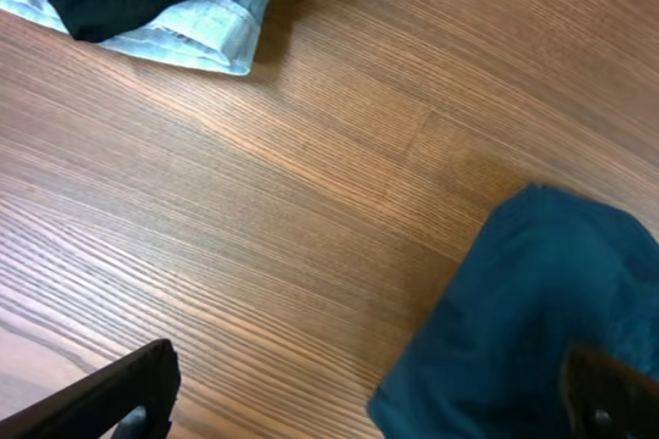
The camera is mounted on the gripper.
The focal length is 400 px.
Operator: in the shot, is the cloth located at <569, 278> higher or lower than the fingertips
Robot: Higher.
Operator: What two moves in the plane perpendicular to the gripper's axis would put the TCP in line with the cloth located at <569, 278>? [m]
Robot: Right 0.17m and down 0.13m.
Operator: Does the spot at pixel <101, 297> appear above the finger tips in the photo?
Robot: Yes.
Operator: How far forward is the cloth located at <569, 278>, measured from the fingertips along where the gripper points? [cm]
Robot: 22cm.
